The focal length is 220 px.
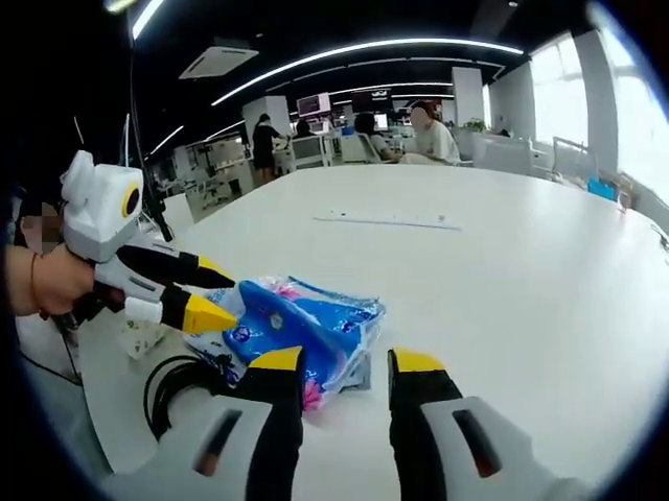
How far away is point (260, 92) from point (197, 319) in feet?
20.53

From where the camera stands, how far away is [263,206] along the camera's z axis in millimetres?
608

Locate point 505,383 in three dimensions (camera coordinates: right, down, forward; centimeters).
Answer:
(13.3, 10.8, 12.3)

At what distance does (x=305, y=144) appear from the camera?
2690 mm

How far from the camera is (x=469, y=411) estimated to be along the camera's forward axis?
51 mm

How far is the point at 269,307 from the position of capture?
0.19 metres

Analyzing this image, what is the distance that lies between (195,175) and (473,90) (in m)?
6.95

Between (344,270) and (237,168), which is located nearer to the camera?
(344,270)

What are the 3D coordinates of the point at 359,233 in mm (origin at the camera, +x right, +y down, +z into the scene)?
(24, -35, 375)

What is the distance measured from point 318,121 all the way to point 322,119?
0.256 feet

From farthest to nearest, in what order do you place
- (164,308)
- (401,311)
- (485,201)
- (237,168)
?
(237,168), (485,201), (401,311), (164,308)

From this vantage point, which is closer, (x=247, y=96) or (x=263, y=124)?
(x=263, y=124)

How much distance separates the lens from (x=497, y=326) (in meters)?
0.17

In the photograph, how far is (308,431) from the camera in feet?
0.40

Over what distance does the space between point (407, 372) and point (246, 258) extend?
13.35 inches

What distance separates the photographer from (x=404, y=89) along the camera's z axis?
4315mm

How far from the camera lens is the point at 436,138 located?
1658 millimetres

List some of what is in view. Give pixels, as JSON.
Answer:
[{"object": "black cable", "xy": [171, 381]}]
